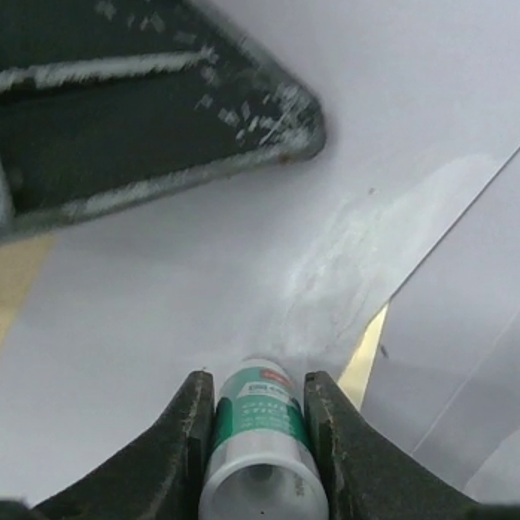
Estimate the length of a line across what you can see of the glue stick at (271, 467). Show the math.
Actual size ~ 1.7 cm
Edges: (207, 467), (316, 467)
Size in the image = 316 - 207 = 109 px
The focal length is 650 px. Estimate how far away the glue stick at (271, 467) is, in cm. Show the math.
Depth = focal length * actual size / size in the image = 650 * 1.7 / 109 = 10.1 cm
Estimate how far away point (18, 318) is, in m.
0.179
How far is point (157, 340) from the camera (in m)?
0.174
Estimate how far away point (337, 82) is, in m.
0.153
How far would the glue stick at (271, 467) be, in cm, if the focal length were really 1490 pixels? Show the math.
Depth = focal length * actual size / size in the image = 1490 * 1.7 / 109 = 23.2 cm
